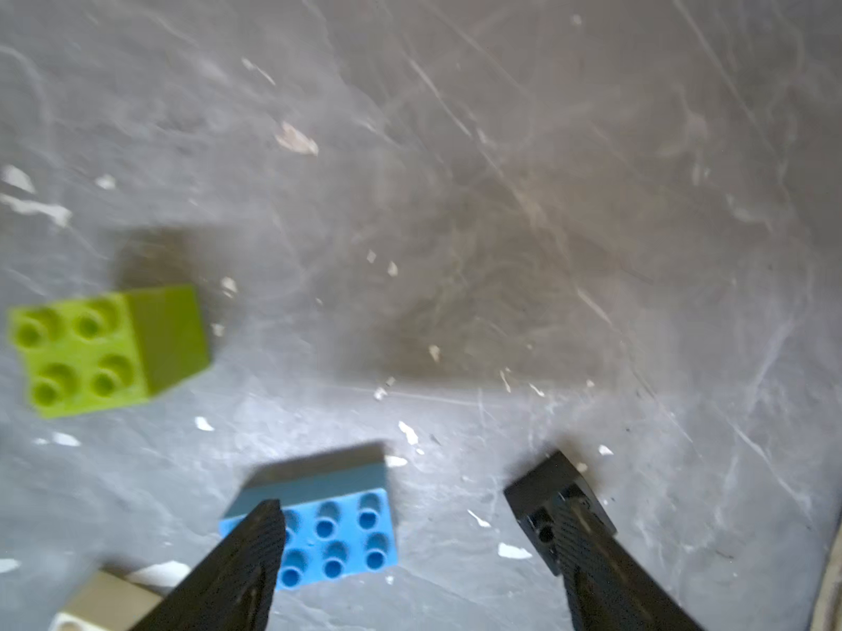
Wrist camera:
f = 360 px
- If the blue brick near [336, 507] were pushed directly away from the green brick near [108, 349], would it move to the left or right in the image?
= right
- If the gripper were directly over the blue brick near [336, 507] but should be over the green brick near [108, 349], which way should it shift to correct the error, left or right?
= left
